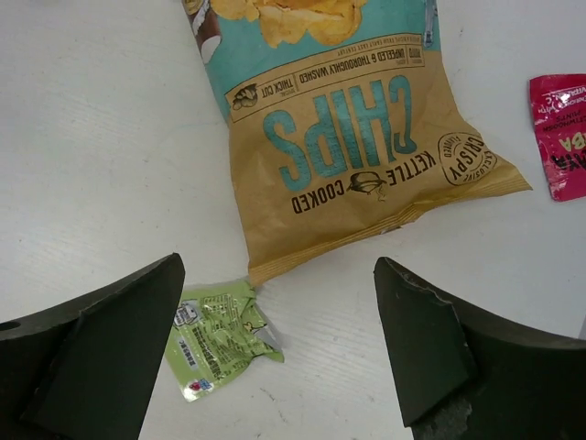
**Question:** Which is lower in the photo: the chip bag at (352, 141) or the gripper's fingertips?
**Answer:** the gripper's fingertips

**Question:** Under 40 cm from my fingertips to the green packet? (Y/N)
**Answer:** Y

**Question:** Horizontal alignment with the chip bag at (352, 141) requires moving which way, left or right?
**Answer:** right

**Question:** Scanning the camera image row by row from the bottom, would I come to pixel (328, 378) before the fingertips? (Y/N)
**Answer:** Y

